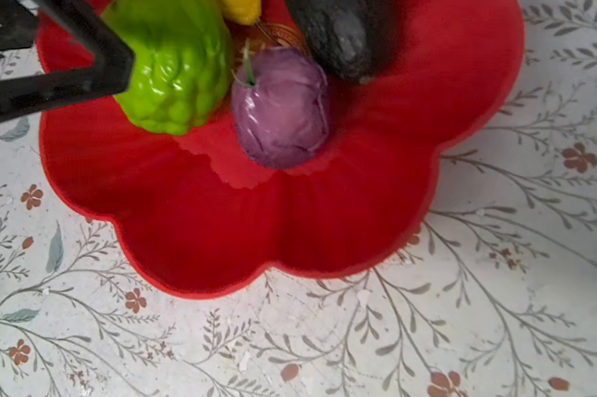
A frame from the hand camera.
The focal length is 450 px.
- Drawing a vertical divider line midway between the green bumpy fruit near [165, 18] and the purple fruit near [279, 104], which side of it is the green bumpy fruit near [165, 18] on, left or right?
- left
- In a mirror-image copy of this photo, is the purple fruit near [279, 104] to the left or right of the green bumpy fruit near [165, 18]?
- left
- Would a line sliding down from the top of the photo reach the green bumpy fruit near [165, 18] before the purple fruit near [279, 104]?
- yes
